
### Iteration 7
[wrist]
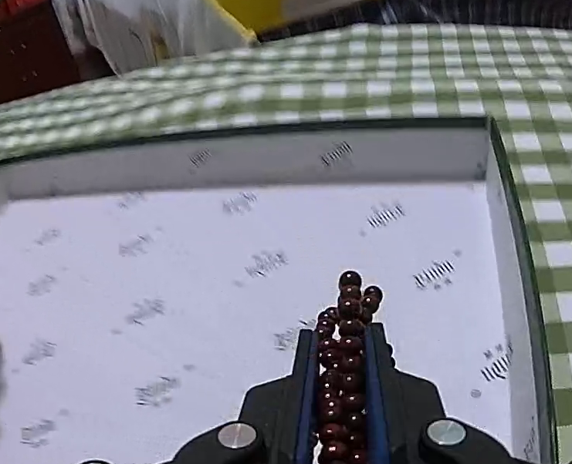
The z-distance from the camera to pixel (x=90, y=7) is 137.8 cm.

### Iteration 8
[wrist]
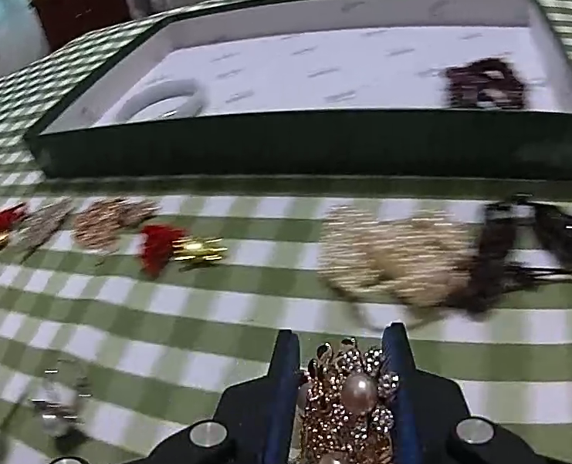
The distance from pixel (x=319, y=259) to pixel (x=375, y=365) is 8.1 cm.
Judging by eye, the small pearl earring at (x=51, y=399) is 16.4 cm from the camera.

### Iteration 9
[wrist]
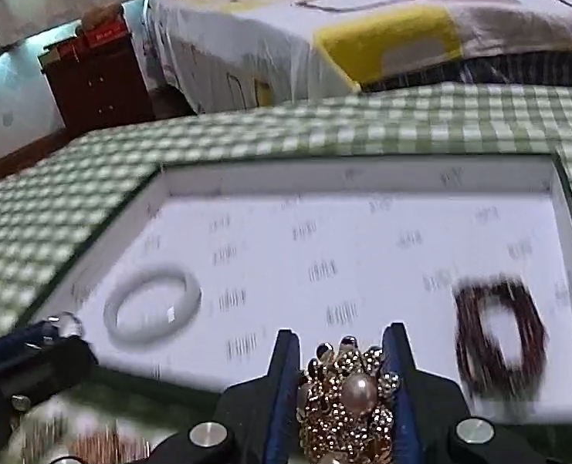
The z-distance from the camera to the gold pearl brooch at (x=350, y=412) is 11.4 cm.
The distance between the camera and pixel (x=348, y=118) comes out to 52.4 cm.
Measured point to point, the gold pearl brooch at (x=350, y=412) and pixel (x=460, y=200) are 24.9 cm apart.

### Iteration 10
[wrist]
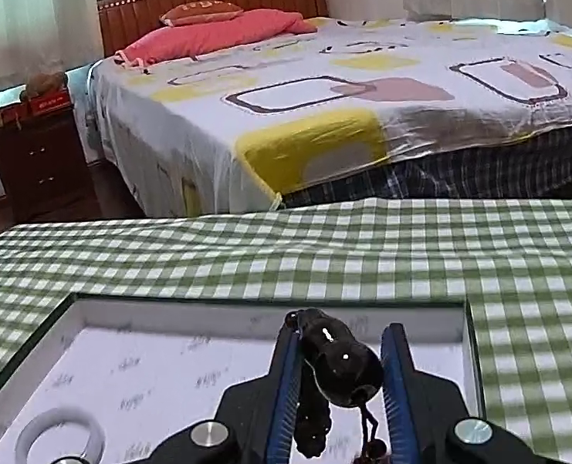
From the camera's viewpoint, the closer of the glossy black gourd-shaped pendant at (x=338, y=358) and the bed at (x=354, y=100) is the glossy black gourd-shaped pendant.
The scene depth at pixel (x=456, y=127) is 72.9 cm.
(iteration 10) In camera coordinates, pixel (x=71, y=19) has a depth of 208.8 cm.
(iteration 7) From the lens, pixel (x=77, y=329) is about 20.7 cm away.
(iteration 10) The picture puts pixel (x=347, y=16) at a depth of 261.6 cm.
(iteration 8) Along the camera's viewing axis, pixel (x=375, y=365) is 11.1 cm out.
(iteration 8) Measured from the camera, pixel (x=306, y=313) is 17.0 cm away.
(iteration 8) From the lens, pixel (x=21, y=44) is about 219.2 cm away.
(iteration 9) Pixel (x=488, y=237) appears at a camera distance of 28.7 cm.
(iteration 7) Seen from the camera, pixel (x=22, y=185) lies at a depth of 30.5 cm.
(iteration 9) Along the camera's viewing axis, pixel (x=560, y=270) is 24.6 cm out.
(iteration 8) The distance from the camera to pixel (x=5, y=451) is 14.9 cm.
